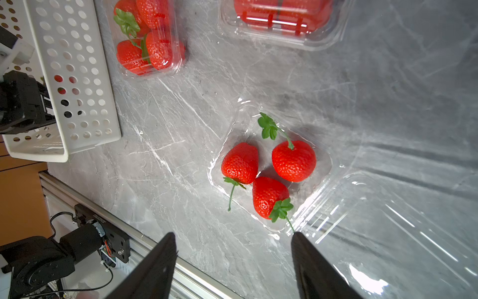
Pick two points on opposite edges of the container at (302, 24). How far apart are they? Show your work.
Real size: about 12.2 cm
Edge pixels: (219, 25), (345, 25)
Size in the image = 345 - 219 = 126 px
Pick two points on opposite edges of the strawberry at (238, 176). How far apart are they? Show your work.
Real size: about 3.5 cm
Edge pixels: (222, 163), (248, 184)
Size in the image = sqrt((248 - 222)^2 + (184 - 163)^2) = 33 px
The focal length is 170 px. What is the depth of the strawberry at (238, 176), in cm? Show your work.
Distance from the camera = focal length * real size / size in the image = 170 * 3.5 / 33 = 18.0 cm
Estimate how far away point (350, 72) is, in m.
0.145
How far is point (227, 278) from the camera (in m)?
0.260
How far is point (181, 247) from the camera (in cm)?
29.2
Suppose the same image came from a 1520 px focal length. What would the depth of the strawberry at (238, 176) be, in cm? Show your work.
Distance from the camera = focal length * real size / size in the image = 1520 * 3.5 / 33 = 161.2 cm
